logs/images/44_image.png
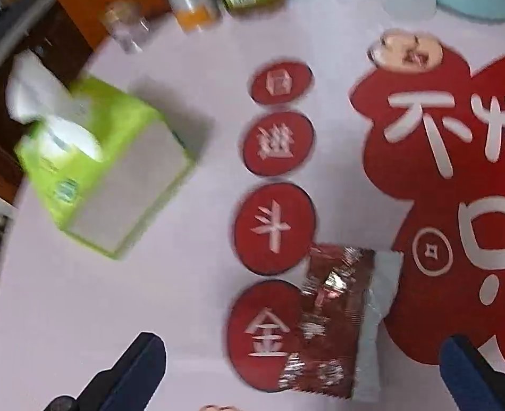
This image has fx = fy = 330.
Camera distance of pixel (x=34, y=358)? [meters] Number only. 0.214
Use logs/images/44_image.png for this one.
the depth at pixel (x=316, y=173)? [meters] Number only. 0.215
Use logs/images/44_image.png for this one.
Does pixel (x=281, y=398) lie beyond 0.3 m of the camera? No.
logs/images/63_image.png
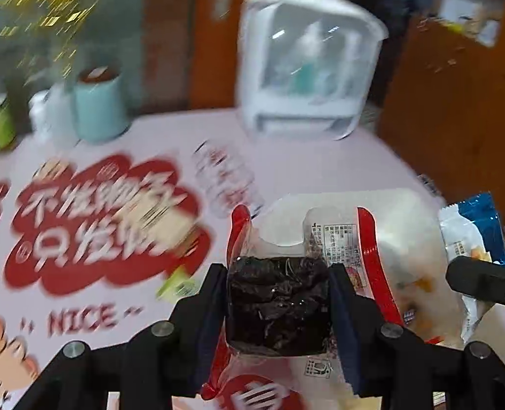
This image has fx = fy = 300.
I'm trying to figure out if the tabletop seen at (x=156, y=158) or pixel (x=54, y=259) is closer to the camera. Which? pixel (x=54, y=259)
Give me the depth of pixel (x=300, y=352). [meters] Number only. 0.106
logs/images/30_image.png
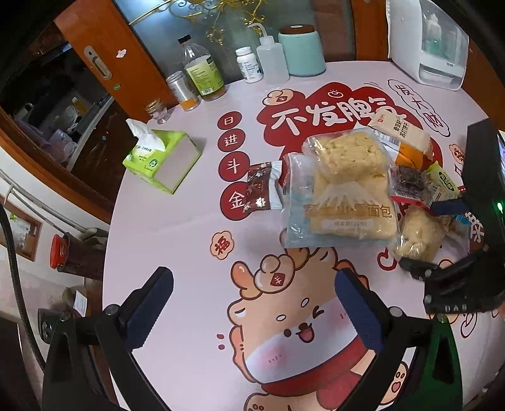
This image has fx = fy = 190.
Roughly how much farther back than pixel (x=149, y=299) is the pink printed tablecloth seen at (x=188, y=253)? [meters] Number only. 0.189
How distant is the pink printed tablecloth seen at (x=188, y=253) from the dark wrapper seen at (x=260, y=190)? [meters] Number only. 0.136
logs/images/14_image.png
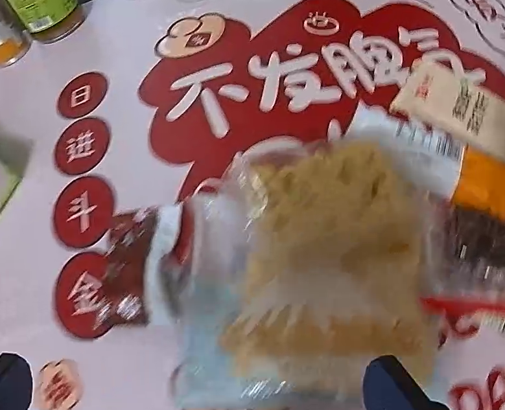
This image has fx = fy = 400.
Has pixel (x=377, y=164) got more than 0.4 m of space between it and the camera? No.
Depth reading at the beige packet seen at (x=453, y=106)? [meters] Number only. 0.274
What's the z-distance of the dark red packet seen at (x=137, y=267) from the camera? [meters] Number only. 0.235
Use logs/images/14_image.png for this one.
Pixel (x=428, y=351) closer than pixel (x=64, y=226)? Yes.
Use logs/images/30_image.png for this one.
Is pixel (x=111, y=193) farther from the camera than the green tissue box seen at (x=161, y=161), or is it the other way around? pixel (x=111, y=193)
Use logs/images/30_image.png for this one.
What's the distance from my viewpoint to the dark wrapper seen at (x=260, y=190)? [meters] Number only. 0.258
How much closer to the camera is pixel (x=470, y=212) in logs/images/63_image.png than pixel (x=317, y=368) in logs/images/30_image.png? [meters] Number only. 0.024
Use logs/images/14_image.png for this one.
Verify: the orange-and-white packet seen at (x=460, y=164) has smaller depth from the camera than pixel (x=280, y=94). Yes.
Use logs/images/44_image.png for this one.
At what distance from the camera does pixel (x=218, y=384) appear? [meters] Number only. 0.168
